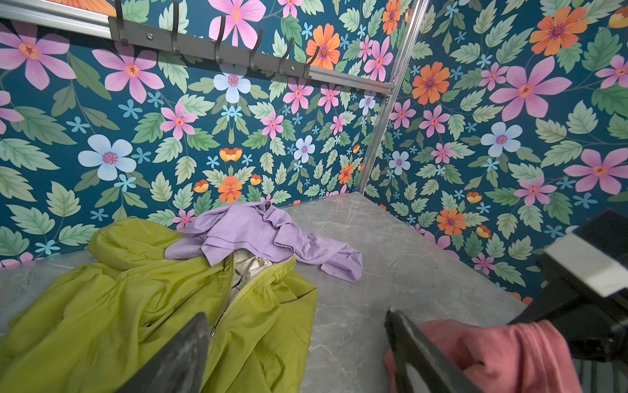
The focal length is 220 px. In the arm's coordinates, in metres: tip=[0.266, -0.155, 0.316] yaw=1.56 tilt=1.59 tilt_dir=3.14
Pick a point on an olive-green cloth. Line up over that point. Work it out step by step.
Olive-green cloth: at (135, 305)
Going straight down, the gripper lands: below the image
Offset right in the image ~ -0.198 m
Offset up in the image ~ 0.155 m
Image right, in the arm's axes = (cos(yaw), sin(yaw)) = (cos(1.56), sin(1.56)) = (0.011, 1.000)
Image up, in the arm's axes = (-sin(yaw), cos(yaw)) = (-1.000, 0.011)
Move = offset right * image right + offset up * image up = -0.198 * (0.011, 1.000) + 0.155 * (-1.000, 0.011) = (-0.157, -0.196) m
Goal = tip + move = (0.266, -0.155) + (-0.157, -0.196) = (0.109, -0.351) m
Distance to move = sqrt((-0.157)**2 + (-0.196)**2) = 0.251 m
Already lined up (within 0.02 m)? 0.251 >= 0.02, so no
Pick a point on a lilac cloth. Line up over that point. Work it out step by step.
Lilac cloth: at (258, 235)
Going straight down, the gripper lands: below the image
Offset right in the image ~ -0.057 m
Offset up in the image ~ 0.322 m
Image right, in the arm's axes = (cos(yaw), sin(yaw)) = (cos(1.56), sin(1.56)) = (0.011, 1.000)
Image up, in the arm's axes = (-sin(yaw), cos(yaw)) = (-1.000, 0.011)
Move = offset right * image right + offset up * image up = -0.057 * (0.011, 1.000) + 0.322 * (-1.000, 0.011) = (-0.323, -0.053) m
Goal = tip + move = (0.266, -0.155) + (-0.323, -0.053) = (-0.057, -0.208) m
Distance to move = sqrt((-0.323)**2 + (-0.053)**2) = 0.327 m
Already lined up (within 0.02 m)? 0.327 >= 0.02, so no
